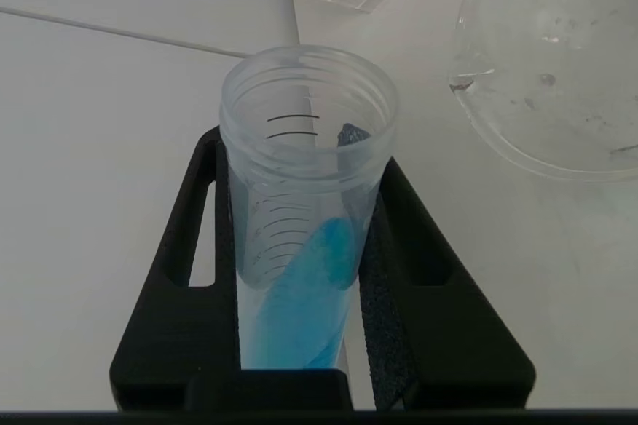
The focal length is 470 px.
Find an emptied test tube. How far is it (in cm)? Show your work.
Position in the image: (306, 244)
Edge pixels: (231, 207), (373, 207)
Size in the image = 373 - 231 = 142 px
Real size ≈ 3.0 cm
Depth = focal length * real size / size in the image = 470 * 3.0 / 142 = 9.9 cm
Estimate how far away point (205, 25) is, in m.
0.41
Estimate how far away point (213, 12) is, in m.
0.42
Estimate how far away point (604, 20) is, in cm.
19.4
